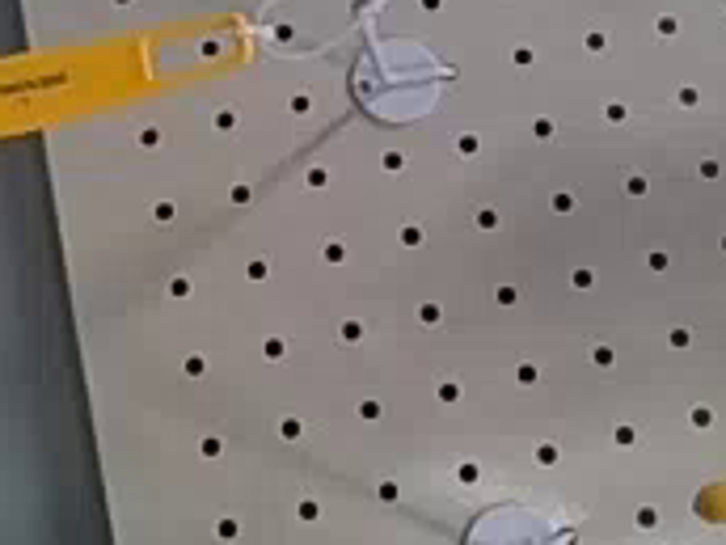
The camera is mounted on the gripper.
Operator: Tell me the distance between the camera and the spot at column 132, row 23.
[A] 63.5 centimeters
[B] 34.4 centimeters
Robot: [B]
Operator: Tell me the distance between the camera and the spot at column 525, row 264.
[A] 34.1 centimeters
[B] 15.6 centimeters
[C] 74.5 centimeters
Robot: [A]
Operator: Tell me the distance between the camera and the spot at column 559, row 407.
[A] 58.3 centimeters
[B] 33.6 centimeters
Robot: [B]
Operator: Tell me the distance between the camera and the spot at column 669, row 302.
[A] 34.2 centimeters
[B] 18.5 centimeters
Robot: [A]
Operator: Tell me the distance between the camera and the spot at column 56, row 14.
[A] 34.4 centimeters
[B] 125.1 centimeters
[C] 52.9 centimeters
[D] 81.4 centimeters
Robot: [A]
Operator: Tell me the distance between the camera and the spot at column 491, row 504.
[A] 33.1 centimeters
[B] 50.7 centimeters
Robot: [A]
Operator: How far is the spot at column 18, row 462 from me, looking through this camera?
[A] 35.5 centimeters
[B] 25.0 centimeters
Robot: [A]
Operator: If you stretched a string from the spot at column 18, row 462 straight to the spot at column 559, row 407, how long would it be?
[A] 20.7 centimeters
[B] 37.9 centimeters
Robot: [A]
